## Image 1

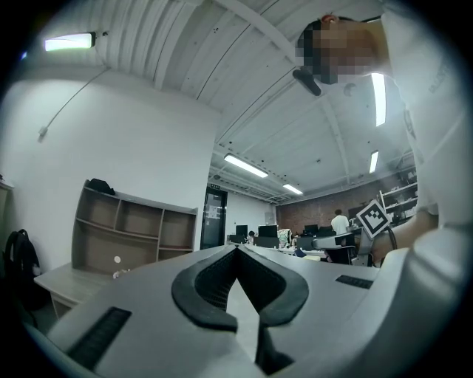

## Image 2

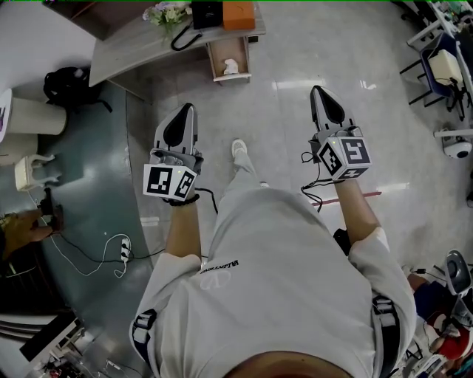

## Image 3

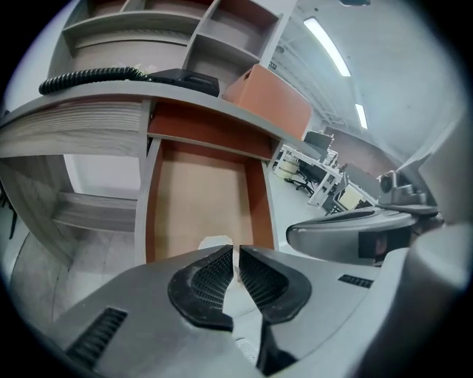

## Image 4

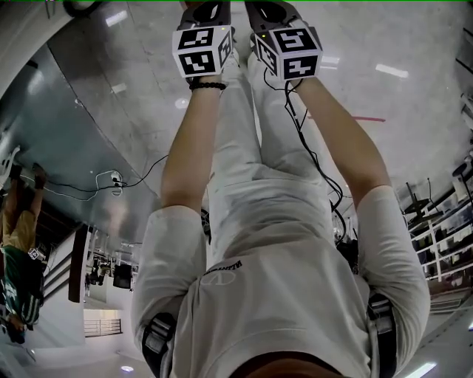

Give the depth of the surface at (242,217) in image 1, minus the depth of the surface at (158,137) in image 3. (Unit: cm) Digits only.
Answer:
432
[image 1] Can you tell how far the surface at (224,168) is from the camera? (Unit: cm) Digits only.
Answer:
310
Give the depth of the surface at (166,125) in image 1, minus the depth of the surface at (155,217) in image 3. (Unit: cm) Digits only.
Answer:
83
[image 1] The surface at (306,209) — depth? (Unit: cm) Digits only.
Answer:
439
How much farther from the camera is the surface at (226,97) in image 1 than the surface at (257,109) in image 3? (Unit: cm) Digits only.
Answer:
122
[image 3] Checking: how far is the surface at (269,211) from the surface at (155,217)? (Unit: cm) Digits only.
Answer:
19
